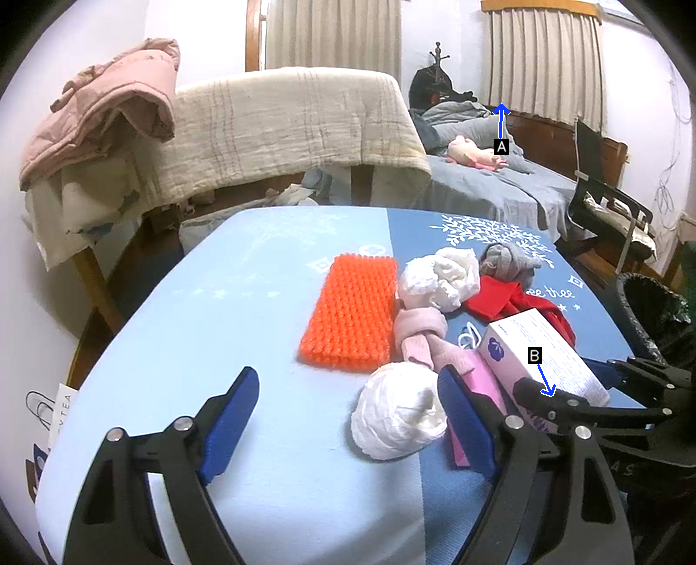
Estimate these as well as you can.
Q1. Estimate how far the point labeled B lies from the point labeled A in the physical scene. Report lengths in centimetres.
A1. 330.7 cm.

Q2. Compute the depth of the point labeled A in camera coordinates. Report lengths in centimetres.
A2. 202.1 cm.

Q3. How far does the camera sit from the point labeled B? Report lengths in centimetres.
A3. 10.9 cm.

